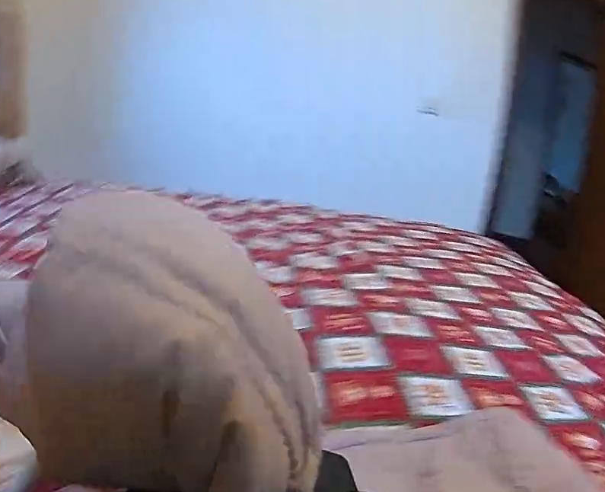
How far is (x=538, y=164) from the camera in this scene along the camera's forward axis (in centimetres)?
415.8

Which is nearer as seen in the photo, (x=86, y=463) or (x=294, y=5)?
(x=86, y=463)

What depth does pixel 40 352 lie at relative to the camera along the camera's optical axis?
66mm

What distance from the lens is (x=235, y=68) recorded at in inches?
83.03

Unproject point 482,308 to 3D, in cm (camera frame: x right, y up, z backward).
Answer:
(35.1, -11.2, -85.9)

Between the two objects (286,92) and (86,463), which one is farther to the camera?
(286,92)

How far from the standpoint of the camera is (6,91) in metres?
1.606

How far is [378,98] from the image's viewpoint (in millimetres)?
2265

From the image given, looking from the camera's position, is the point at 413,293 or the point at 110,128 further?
the point at 110,128

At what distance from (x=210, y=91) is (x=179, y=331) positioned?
2.219 meters

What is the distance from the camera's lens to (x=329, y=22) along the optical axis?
2.111m

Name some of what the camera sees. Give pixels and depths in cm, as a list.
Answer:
- beige padded coat (157, 347): 6.6 cm

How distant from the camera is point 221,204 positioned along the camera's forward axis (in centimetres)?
137.5

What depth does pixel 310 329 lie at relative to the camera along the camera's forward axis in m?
0.660

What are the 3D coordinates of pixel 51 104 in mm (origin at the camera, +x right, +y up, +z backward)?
(-1177, 712, -1953)

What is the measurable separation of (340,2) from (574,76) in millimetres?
3167

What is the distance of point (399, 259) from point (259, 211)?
45.2 cm

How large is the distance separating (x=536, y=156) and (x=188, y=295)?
15.620ft
